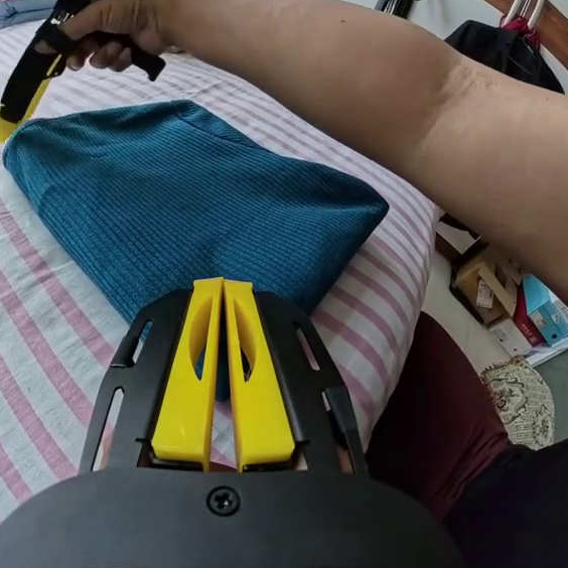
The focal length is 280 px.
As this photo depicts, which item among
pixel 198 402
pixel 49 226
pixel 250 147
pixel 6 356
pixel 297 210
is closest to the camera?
pixel 198 402

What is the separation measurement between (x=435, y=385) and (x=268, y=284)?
389 millimetres

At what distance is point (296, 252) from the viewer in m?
0.237

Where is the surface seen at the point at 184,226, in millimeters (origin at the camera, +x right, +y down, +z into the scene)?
(-82, -49, 224)

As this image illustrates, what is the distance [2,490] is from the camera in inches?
3.60

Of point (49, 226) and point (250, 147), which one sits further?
point (250, 147)

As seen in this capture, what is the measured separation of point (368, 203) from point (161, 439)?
310mm

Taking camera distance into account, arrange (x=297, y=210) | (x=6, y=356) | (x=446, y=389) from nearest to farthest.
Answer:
(x=6, y=356)
(x=297, y=210)
(x=446, y=389)

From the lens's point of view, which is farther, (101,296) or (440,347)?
(440,347)

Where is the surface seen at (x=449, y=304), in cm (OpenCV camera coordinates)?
(92.6, 11.0, 145.8)

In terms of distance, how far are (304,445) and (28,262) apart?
263mm

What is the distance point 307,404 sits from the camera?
0.247 feet

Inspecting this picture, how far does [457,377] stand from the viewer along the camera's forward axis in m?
0.457

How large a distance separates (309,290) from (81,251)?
0.187 metres

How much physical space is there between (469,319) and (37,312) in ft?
6.059

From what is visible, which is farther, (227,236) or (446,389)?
(446,389)

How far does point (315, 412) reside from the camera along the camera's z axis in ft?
0.241

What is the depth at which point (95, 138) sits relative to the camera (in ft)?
0.829

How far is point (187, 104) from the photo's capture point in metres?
0.349

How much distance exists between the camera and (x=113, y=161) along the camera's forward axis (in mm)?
243

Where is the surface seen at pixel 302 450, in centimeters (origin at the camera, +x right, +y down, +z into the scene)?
(0.6, 4.1, 6.4)

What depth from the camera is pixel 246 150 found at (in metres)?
0.317

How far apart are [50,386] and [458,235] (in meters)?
2.107
